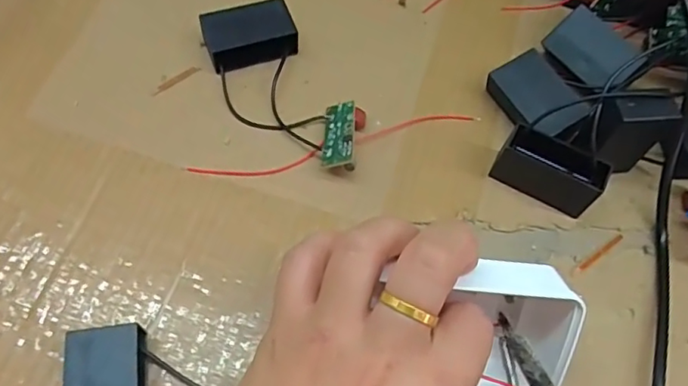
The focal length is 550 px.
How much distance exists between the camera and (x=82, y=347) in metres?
0.21

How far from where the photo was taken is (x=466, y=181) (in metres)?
0.28

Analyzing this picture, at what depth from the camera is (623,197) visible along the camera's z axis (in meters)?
0.29

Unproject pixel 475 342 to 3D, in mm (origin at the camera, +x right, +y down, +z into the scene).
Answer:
(44, 50, 187)

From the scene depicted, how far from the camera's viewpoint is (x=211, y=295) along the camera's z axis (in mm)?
246

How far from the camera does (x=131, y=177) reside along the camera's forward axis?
0.27 m

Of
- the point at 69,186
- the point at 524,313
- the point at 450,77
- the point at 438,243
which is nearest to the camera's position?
the point at 438,243

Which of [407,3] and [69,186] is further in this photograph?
[407,3]

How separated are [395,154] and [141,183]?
0.423 ft

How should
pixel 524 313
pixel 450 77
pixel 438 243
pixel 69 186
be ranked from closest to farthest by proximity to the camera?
1. pixel 438 243
2. pixel 524 313
3. pixel 69 186
4. pixel 450 77

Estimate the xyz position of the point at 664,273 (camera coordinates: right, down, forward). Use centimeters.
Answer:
(15.1, 3.8, 26.5)

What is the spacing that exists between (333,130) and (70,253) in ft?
0.45

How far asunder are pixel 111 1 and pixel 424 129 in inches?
7.78

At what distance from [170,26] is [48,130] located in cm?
8.9

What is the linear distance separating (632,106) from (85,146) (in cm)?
26.2

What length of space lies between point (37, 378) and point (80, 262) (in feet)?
0.17

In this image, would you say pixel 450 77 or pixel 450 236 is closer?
pixel 450 236

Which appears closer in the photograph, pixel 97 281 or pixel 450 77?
pixel 97 281

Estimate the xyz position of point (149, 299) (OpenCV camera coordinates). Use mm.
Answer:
(-86, 47, 241)

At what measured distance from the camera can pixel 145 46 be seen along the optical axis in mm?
306

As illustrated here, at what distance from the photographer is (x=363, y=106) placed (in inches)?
11.68

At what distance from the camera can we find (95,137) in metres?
0.28

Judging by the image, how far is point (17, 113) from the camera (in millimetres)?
280
